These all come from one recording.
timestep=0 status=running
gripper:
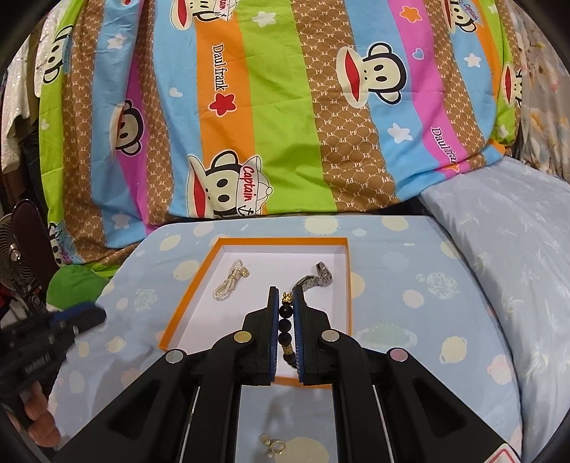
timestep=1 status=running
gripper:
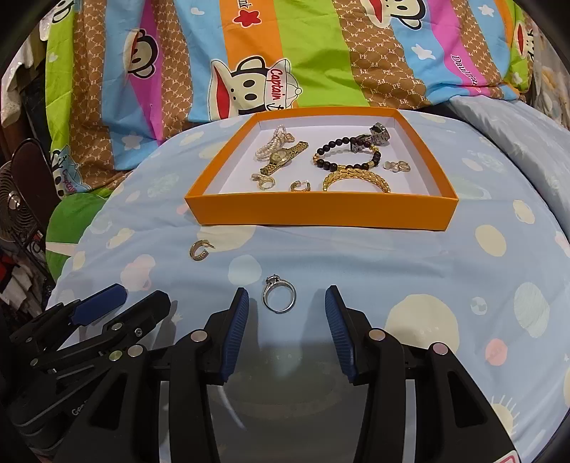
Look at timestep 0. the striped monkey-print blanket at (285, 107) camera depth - 46 cm
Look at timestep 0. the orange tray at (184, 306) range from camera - 26 cm
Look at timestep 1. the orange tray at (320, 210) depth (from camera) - 15 cm
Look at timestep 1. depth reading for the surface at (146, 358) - 6 cm
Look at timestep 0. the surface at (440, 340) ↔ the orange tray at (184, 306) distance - 32 cm
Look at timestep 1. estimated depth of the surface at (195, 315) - 13 cm
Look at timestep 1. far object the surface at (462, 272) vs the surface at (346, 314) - the surface at (462, 272)
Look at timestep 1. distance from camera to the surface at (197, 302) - 14 cm
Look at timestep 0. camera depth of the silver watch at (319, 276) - 29 cm
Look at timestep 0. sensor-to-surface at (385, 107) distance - 44 cm
